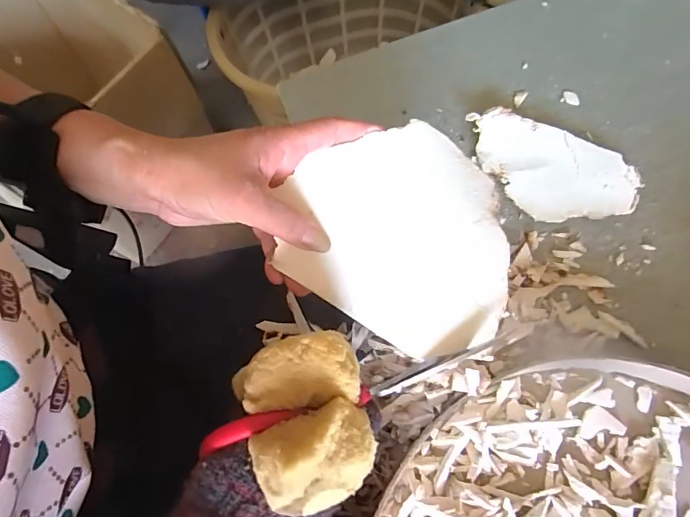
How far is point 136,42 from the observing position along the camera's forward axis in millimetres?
954

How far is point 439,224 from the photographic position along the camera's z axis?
0.936 ft

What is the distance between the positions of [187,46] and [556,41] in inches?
39.89

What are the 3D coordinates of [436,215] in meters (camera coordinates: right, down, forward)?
(0.061, -0.029, 0.287)

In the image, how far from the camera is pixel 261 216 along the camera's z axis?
0.244 meters

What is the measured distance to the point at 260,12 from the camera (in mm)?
1031

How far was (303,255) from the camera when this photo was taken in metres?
0.270

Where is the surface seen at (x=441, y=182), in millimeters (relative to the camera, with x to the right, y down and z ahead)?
(65, -51, 291)

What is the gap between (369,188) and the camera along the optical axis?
286mm

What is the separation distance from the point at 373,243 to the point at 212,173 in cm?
10.8

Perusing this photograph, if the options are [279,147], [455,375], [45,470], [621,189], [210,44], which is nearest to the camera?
[45,470]

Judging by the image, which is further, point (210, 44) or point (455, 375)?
point (210, 44)

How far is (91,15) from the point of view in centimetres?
95.1

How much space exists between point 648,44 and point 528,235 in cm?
24.6

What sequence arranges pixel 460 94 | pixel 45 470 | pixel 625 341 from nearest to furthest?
pixel 45 470 → pixel 625 341 → pixel 460 94

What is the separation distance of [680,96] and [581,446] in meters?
0.338

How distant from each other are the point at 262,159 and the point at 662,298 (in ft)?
1.045

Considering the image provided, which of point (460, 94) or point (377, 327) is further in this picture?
point (460, 94)

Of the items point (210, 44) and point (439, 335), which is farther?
point (210, 44)

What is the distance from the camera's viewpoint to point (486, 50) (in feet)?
1.479

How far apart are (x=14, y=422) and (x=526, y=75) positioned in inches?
18.71

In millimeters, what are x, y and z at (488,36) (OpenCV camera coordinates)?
(153, -236, 460)

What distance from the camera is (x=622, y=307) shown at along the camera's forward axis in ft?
1.099
